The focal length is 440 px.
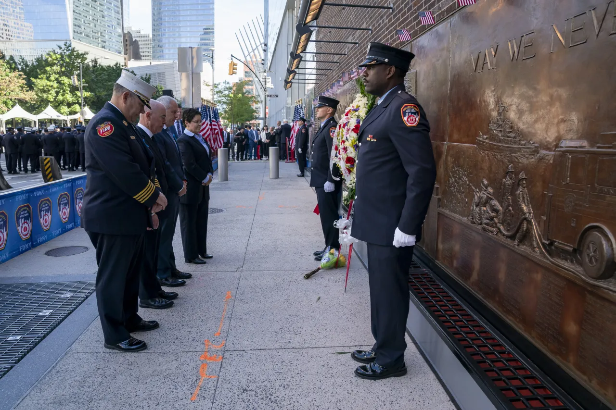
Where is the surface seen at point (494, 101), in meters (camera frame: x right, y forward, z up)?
(1.43, 3.36, 0.80)

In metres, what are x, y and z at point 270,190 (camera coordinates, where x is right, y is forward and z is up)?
(-1.13, 13.00, 0.44)

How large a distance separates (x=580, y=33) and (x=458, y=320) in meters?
2.24

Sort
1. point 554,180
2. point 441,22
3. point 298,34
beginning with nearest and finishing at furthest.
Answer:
1. point 554,180
2. point 441,22
3. point 298,34

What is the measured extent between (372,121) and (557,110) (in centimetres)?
113

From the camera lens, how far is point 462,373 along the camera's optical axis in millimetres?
2809

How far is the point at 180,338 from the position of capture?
3775 millimetres

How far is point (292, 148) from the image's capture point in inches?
780

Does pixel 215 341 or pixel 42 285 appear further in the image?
pixel 42 285

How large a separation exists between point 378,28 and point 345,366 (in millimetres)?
6012

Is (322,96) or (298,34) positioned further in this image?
(298,34)

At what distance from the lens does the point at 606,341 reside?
220cm

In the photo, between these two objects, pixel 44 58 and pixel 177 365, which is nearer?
pixel 177 365

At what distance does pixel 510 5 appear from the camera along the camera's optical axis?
3115mm

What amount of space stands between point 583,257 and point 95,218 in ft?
10.9

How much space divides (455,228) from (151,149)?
307 cm

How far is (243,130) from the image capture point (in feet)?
82.9

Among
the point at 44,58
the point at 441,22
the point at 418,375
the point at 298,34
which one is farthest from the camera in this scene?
the point at 44,58

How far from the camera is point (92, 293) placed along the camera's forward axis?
4.84 metres

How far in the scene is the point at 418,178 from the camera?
8.86 feet

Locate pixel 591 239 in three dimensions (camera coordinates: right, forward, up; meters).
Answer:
(1.48, 2.29, -0.18)

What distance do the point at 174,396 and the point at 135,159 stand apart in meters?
1.83

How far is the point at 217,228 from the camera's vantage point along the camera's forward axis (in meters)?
8.04
